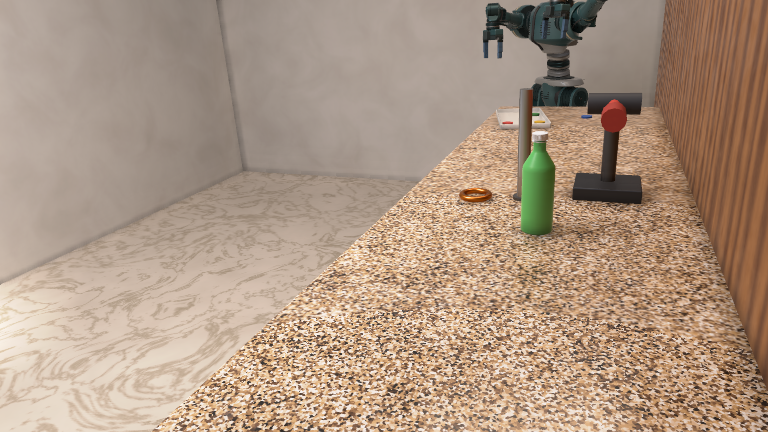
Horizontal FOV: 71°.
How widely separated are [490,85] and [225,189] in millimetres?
2428

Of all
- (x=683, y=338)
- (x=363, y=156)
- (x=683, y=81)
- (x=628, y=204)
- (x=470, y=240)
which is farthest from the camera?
(x=363, y=156)

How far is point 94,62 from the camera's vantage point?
145.05 inches

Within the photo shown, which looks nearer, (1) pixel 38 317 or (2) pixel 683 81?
(2) pixel 683 81

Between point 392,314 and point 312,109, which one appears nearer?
point 392,314

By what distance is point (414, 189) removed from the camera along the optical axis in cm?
153.2

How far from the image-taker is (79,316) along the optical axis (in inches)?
110.13

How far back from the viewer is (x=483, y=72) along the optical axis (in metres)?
4.132

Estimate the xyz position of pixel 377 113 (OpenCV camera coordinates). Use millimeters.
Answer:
(-55, -868, 4576)

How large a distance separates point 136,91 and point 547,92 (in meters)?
2.951

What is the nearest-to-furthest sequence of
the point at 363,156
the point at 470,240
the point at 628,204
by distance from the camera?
the point at 470,240
the point at 628,204
the point at 363,156

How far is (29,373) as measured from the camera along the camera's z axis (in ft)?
7.717

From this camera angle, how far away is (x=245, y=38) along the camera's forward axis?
479.8 centimetres

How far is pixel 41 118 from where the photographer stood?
11.056 feet

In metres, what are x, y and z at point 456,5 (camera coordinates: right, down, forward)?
(0.541, -1.571, 4.035)

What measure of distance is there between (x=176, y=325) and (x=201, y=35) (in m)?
2.912

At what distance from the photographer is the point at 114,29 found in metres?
3.811

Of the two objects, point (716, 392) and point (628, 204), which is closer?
point (716, 392)

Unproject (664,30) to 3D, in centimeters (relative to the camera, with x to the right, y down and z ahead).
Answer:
(129.4, -85.6, 249.3)

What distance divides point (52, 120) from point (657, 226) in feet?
11.741

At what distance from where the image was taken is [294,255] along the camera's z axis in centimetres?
335.4

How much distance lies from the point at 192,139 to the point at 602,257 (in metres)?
4.179

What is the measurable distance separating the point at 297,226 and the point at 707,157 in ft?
9.653
